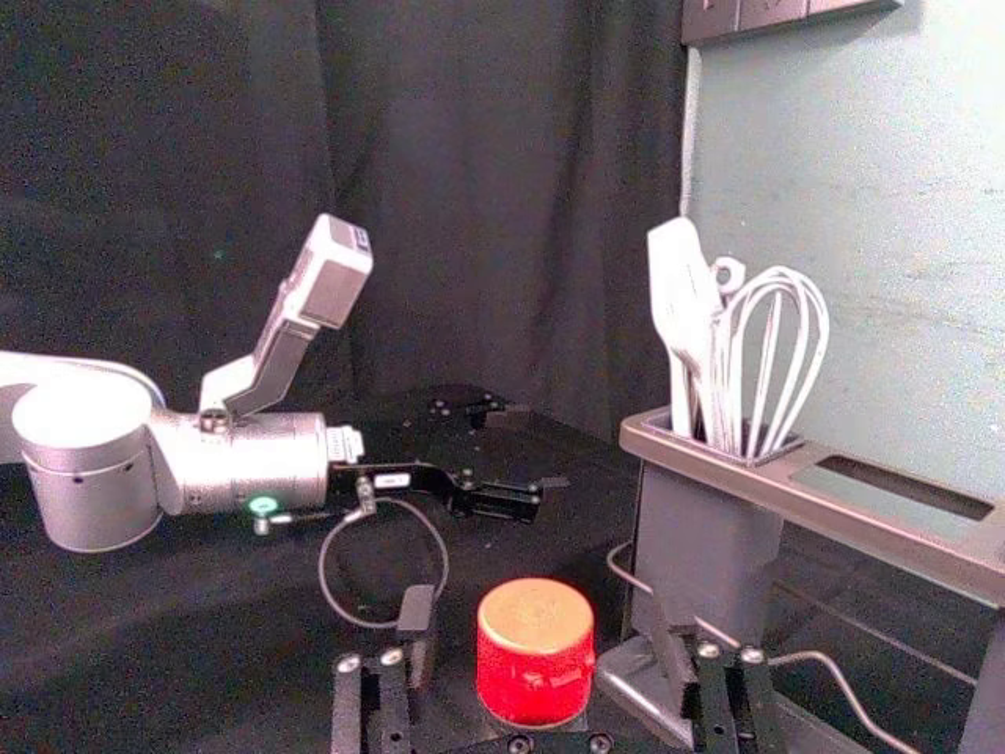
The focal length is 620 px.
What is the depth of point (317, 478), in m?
0.353
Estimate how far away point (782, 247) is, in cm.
79.3
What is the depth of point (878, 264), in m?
0.710
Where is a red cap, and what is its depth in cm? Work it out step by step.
Location: (536, 652)
Opposite edges: (476, 653), (595, 653)
Size in the image = 595 - 476 = 119 px
Actual size ~ 2.9 cm
Depth = focal length * actual size / size in the image = 620 * 2.9 / 119 = 15.1 cm
